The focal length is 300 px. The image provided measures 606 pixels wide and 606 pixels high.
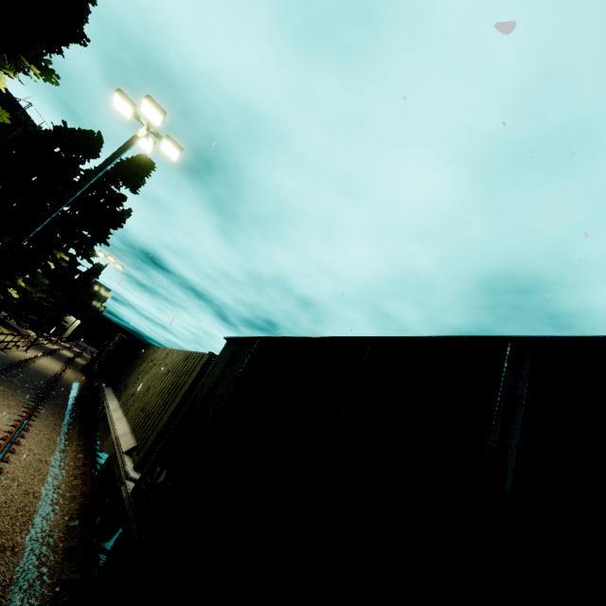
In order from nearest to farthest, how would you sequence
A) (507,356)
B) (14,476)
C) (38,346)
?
(507,356), (14,476), (38,346)

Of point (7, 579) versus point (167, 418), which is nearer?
point (7, 579)

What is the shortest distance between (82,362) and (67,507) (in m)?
46.0

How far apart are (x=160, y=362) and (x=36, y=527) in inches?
208

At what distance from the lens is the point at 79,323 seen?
214ft

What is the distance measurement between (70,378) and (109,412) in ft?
59.8

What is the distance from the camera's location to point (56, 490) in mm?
7070

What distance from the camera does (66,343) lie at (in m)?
69.1

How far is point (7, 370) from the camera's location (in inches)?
590

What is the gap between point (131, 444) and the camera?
6812 millimetres

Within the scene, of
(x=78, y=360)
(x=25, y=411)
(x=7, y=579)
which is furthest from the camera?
(x=78, y=360)

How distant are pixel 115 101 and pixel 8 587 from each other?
12149mm

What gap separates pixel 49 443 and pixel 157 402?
4915 mm

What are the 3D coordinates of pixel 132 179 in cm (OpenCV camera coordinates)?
(-1520, -1099, 2695)

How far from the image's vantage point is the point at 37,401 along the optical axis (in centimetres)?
1268

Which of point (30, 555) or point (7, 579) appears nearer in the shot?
point (7, 579)

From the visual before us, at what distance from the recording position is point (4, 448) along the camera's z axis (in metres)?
6.99

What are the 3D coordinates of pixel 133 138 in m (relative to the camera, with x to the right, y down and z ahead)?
(-5.60, -5.41, 9.98)

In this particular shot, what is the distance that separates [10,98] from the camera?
19922 mm

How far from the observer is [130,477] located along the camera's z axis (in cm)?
544

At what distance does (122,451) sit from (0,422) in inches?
212

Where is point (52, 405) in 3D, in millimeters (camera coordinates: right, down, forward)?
(-11100, 4554, 13430)

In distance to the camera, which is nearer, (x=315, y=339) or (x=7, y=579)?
(x=315, y=339)
